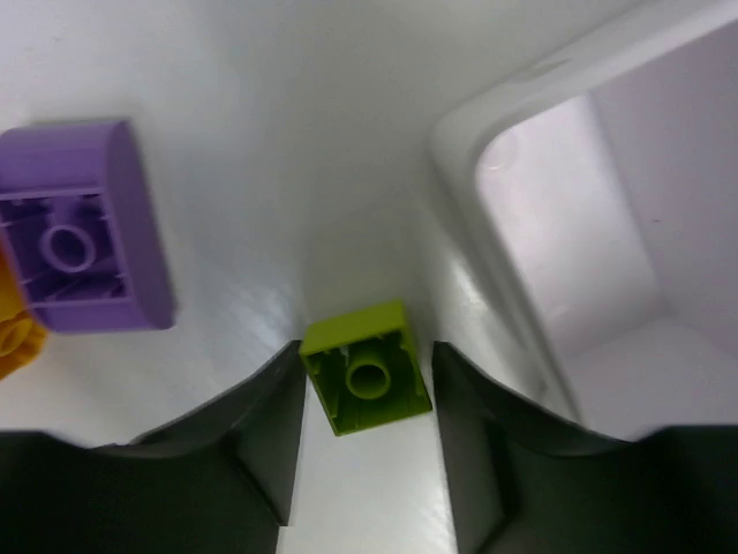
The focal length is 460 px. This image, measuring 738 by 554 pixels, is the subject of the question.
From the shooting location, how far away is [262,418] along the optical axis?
0.087 metres

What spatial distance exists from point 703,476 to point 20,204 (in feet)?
0.491

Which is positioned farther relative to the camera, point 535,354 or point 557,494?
point 535,354

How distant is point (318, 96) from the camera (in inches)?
5.02

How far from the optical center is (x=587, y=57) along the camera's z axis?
0.119 m

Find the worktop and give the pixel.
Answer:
[288,69]

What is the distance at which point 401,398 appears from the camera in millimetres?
142

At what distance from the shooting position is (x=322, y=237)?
0.465 feet

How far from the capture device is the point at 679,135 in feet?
0.421

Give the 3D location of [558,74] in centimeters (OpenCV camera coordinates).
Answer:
(4.9, -5.6, 12.1)

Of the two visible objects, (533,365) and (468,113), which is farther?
(533,365)

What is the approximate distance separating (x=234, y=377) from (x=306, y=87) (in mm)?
99

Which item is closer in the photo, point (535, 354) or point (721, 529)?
point (721, 529)

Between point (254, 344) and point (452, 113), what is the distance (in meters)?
0.098

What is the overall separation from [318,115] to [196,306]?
0.241 feet

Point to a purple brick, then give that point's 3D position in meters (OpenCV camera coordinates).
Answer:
[81, 231], at (-0.079, -0.014, 0.120)

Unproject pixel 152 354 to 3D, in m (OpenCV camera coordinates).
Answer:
(-0.078, 0.025, 0.157)

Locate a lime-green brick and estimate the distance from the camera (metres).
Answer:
(367,390), 0.138 metres

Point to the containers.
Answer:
[507, 127]

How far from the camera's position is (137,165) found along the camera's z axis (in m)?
0.131

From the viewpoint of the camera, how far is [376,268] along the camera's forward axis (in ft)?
0.477
